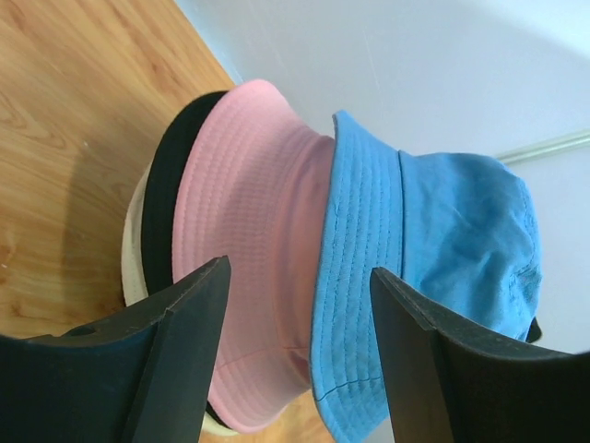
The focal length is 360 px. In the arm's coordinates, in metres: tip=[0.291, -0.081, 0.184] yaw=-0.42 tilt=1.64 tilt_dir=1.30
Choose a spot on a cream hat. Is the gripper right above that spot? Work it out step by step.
Cream hat: at (133, 248)
Going straight down, the gripper lands at: (6, 350)
Error right in the image ≈ -0.007 m (measured parallel to the ground, though from here the point appears right of the landing spot)
Error up in the image ≈ 0.045 m
Image right, in the arm's axes = (cos(yaw), sin(yaw)) = (cos(-0.42), sin(-0.42)) = (0.913, -0.408)
Image up, in the arm's axes = (-sin(yaw), cos(yaw)) = (0.408, 0.913)
Move = error right * image right + error up * image up = -0.007 * (0.913, -0.408) + 0.045 * (0.408, 0.913) = (0.012, 0.044) m
Target = tip + move = (0.291, -0.081) + (0.012, 0.044) = (0.303, -0.037) m
Distance to move = sqrt(0.012^2 + 0.044^2) = 0.046 m
Lined up (within 0.02 m)? 0.046 >= 0.02, so no
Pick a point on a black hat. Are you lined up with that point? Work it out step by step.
Black hat: at (165, 199)
Going straight down, the gripper lands at: (6, 350)
Error right in the image ≈ -0.017 m (measured parallel to the ground, though from here the point appears right of the landing spot)
Error up in the image ≈ 0.070 m
Image right, in the arm's axes = (cos(yaw), sin(yaw)) = (cos(-0.42), sin(-0.42)) = (0.913, -0.408)
Image up, in the arm's axes = (-sin(yaw), cos(yaw)) = (0.408, 0.913)
Move = error right * image right + error up * image up = -0.017 * (0.913, -0.408) + 0.070 * (0.408, 0.913) = (0.013, 0.071) m
Target = tip + move = (0.291, -0.081) + (0.013, 0.071) = (0.304, -0.010) m
Distance to move = sqrt(0.013^2 + 0.071^2) = 0.072 m
Lined up (within 0.02 m)? 0.072 >= 0.02, so no
